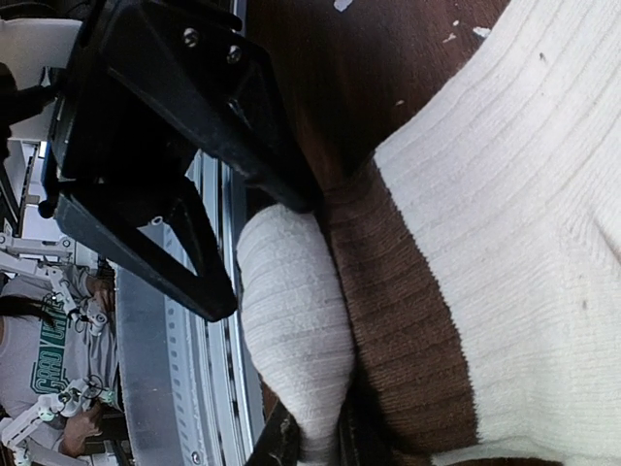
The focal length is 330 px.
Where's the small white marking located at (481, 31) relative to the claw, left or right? Right
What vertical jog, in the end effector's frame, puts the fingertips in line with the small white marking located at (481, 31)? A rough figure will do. Up 11 cm
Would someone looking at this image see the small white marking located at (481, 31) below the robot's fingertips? No
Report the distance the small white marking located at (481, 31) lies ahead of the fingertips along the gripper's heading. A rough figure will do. 2 cm
